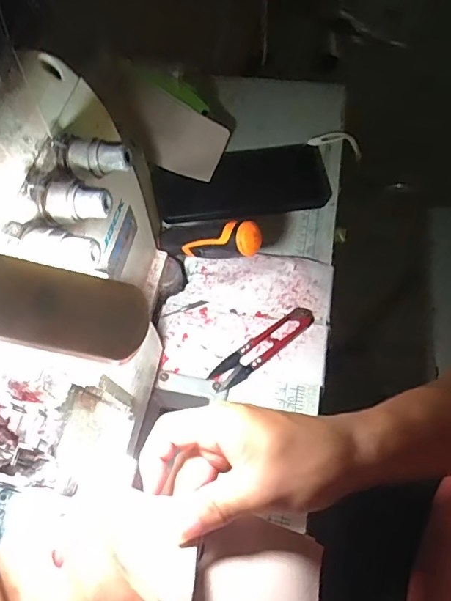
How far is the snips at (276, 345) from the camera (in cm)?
40.6
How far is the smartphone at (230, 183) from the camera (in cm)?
49.8
